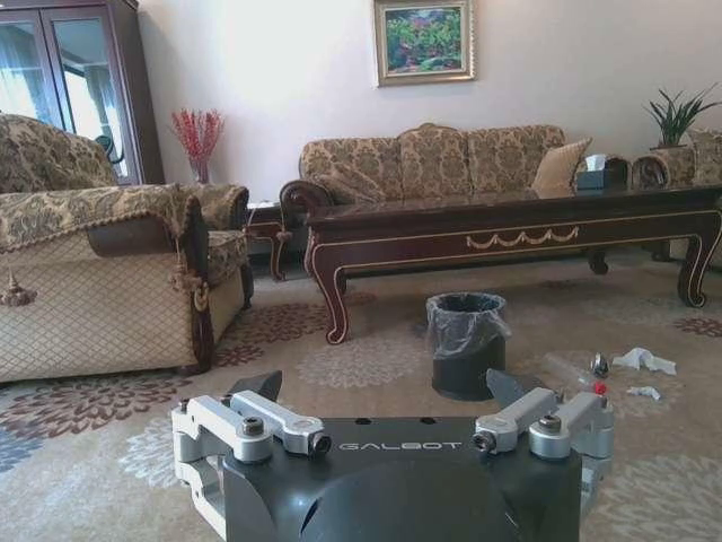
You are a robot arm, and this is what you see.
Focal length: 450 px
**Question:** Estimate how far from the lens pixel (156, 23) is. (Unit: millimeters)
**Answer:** 3321 millimeters

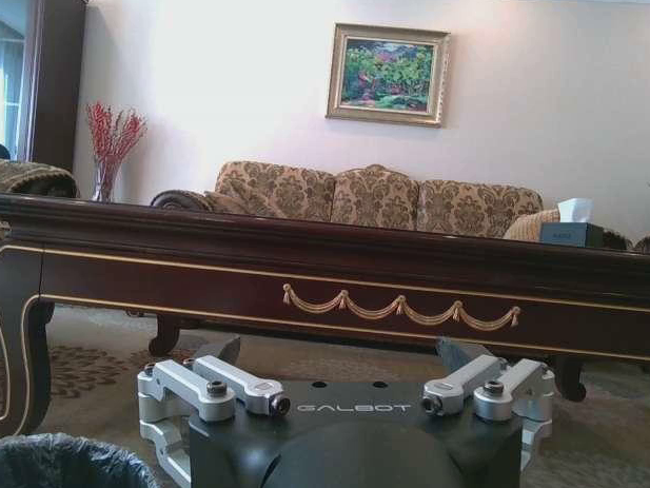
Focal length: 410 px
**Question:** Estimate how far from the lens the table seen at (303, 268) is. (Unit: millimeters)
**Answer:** 789 millimeters

